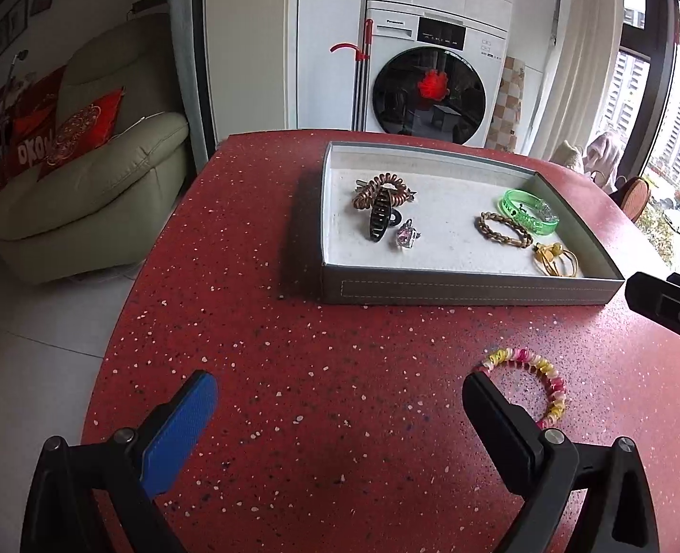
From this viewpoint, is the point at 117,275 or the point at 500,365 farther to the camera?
the point at 117,275

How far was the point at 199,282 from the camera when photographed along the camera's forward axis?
215 millimetres

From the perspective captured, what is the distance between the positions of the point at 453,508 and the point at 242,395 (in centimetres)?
13.5

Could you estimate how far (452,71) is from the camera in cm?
93.3

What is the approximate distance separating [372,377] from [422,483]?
69 millimetres

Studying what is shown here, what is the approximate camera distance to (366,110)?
989 millimetres

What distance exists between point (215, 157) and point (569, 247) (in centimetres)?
47.0

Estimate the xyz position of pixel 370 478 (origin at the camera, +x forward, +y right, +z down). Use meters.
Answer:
(0.124, 0.016, 0.102)

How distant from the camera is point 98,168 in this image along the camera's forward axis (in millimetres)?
582

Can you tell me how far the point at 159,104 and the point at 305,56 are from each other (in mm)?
625

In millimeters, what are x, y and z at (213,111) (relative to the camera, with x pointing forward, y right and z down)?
(822, -425, -562)

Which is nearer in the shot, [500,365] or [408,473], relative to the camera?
[408,473]

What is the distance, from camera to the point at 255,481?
0.397 ft

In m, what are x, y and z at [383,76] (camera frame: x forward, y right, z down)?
(0.977, 0.174, -0.797)

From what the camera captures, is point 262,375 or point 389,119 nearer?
point 262,375

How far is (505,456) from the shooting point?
6.7 cm

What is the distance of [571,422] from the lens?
13.7 centimetres

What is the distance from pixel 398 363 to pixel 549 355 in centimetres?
12.2

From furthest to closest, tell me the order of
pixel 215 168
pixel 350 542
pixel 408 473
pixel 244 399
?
pixel 215 168
pixel 244 399
pixel 408 473
pixel 350 542

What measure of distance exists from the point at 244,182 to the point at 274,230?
107mm

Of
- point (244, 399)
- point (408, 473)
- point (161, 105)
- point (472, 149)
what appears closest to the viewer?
point (408, 473)

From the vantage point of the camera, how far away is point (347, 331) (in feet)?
0.614

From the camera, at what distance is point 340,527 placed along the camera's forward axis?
0.347ft
